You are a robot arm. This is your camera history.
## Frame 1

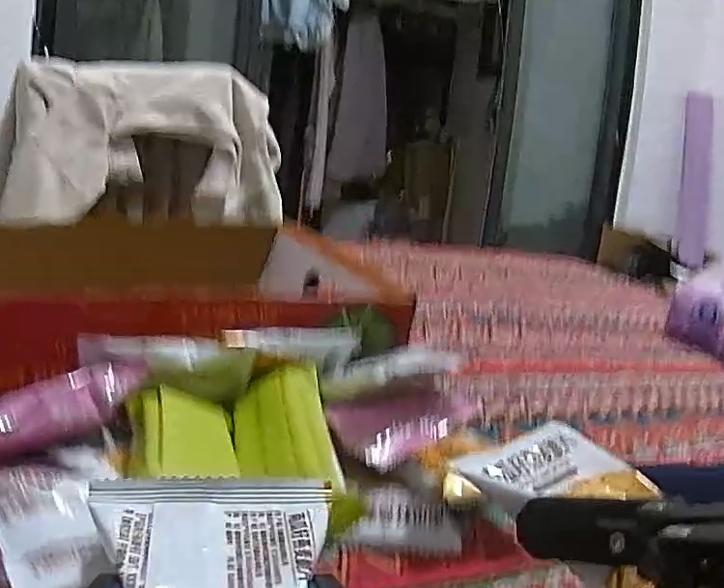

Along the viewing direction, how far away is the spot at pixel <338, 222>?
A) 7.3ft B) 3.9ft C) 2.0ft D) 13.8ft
D)
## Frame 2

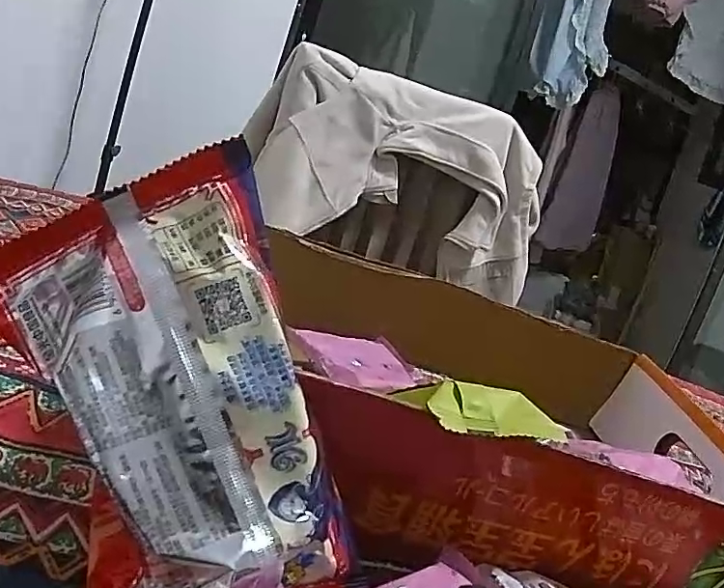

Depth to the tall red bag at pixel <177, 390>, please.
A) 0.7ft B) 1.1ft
A)
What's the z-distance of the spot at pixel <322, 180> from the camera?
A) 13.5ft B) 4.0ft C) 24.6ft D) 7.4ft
B)
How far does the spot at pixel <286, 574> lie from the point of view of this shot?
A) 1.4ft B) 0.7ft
B)
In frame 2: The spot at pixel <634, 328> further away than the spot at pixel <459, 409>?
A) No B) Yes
B)
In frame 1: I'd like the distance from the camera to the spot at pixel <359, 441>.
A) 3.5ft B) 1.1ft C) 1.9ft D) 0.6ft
B)
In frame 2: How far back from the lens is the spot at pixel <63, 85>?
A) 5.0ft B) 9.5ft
A)
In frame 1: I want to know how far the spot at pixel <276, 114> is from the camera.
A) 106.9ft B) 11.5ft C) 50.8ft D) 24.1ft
B)
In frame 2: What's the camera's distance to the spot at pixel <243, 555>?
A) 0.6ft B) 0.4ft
A)
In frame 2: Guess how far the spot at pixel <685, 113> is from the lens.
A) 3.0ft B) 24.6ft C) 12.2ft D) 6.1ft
C)
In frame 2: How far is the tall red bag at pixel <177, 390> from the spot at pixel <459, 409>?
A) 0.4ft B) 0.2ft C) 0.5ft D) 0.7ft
A)
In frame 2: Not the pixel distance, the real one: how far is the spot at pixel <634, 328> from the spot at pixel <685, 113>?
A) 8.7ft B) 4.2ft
B)
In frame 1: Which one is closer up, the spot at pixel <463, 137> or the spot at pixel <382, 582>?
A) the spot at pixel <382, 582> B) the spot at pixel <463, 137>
A)
